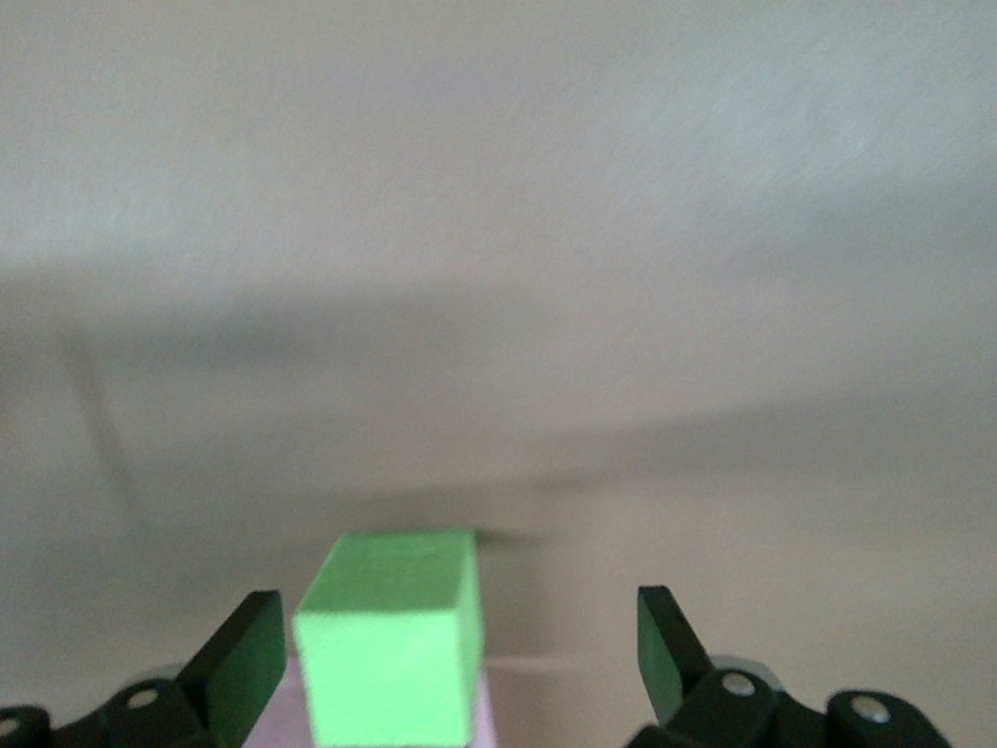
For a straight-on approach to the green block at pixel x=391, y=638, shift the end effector 0.028 m to the left and 0.039 m down.
